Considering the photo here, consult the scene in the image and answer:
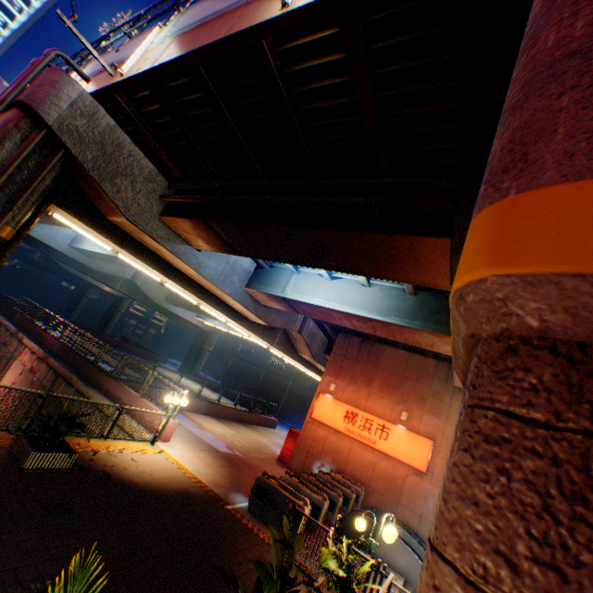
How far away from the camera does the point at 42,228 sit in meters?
25.1

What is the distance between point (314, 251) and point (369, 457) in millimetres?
13064

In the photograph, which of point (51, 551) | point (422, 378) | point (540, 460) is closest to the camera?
point (540, 460)

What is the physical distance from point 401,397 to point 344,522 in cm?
721

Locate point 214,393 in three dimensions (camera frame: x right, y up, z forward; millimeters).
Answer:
(-10207, -12052, 36906)

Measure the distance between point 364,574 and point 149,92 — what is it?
529 inches

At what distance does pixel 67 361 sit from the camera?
1808 centimetres

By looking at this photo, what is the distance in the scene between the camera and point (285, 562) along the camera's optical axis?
4.37 metres

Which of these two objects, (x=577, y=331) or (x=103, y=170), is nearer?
(x=577, y=331)

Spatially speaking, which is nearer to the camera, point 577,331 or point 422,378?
point 577,331

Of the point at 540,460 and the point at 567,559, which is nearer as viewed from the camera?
the point at 567,559

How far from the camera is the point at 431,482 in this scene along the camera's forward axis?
14391 mm

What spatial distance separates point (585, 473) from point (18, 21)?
80.8m

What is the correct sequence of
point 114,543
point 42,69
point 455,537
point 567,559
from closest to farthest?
point 567,559, point 455,537, point 114,543, point 42,69

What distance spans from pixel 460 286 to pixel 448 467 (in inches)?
22.7

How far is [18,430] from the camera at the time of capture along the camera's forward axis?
8.40 meters

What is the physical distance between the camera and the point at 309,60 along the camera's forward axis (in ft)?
17.9

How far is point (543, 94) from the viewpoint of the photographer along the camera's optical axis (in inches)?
44.4

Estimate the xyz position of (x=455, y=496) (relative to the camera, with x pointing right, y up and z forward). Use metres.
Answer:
(0.43, -0.54, 0.80)

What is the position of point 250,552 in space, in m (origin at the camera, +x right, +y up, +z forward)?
(-1.18, -6.57, 7.61)

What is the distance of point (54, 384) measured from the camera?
1725 centimetres

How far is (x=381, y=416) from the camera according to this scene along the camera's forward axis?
16625 mm

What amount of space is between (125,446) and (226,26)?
40.9ft
